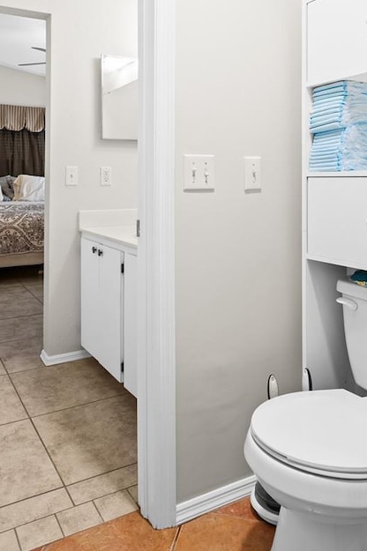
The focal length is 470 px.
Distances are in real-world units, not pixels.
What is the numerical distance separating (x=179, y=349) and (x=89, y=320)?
133 centimetres

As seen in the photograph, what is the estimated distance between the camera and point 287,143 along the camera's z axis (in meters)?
1.70

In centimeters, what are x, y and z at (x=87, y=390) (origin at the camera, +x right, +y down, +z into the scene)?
(-52, 61, 263)

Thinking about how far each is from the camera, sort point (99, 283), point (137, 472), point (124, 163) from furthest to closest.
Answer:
1. point (124, 163)
2. point (99, 283)
3. point (137, 472)

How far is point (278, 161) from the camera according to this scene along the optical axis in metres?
1.69

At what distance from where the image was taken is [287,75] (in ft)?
5.45

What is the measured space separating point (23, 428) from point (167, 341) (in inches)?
43.0

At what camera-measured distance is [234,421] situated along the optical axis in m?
1.73

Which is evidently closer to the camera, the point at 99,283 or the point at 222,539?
the point at 222,539

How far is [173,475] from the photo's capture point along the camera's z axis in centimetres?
161

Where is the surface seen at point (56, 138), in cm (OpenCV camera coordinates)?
(-76, -82, 273)

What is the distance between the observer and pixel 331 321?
5.75ft

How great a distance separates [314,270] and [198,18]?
0.93m

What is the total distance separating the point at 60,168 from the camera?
2791mm

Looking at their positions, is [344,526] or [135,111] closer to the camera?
[344,526]

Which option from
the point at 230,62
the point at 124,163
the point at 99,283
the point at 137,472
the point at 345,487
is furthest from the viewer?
the point at 124,163

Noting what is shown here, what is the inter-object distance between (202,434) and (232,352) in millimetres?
288

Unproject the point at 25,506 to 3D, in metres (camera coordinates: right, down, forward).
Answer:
(-0.55, 0.79, 1.72)

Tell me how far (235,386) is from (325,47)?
46.5 inches

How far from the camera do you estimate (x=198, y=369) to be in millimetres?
1617

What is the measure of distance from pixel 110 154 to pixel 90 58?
60cm

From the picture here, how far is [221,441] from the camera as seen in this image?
1709 millimetres

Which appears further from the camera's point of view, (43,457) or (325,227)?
(43,457)
